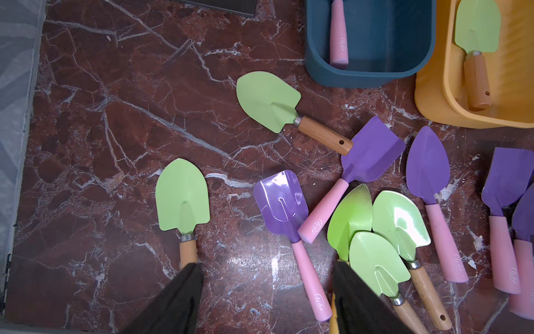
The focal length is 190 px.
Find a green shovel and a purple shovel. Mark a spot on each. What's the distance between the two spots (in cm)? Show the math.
Green shovel: at (182, 202), depth ≈ 28.1 cm
Purple shovel: at (279, 196), depth ≈ 27.2 cm
Difference across the image ≈ 14.4 cm
Depth difference = 28.1 − 27.2 = 0.9 cm
Distance = √(difference across the image² + depth difference²) = √(14.4² + 0.9²) = 14.4 cm
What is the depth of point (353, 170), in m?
0.29
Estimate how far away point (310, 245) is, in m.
0.29
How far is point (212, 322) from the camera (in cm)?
28.3
